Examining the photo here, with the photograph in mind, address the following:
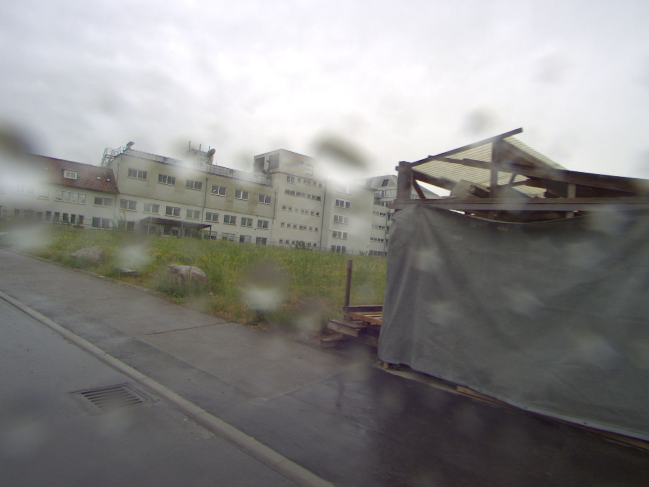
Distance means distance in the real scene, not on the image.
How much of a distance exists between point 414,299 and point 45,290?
296 inches

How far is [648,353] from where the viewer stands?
130 inches

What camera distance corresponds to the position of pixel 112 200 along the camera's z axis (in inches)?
2423

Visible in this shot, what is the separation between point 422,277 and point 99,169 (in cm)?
7202

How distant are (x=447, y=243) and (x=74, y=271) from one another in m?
10.7

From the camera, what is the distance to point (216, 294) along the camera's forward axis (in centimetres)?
884

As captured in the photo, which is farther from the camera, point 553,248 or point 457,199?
point 457,199

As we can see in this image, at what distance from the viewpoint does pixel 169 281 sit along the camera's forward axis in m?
8.87

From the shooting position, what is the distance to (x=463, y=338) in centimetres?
430

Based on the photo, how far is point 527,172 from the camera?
4.05m

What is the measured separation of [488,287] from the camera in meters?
4.17

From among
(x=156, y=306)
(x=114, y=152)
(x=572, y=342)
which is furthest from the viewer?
(x=114, y=152)

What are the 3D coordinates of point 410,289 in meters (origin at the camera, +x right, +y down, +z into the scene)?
(1.03, 0.53, 4.81)

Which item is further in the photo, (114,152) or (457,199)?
(114,152)

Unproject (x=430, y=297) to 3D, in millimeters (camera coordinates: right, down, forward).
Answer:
(1227, 600, 4635)

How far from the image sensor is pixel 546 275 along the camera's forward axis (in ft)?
12.7

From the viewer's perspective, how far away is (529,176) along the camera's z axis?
403 centimetres

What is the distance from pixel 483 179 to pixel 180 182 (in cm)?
6845

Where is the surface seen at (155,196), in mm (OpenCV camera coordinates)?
(-27551, -7312, 65474)

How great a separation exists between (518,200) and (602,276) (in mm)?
1022

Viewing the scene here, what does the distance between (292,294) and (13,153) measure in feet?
221

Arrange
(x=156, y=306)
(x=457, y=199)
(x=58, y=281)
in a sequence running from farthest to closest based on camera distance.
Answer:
(x=58, y=281) > (x=156, y=306) > (x=457, y=199)

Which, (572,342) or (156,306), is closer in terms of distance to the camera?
(572,342)
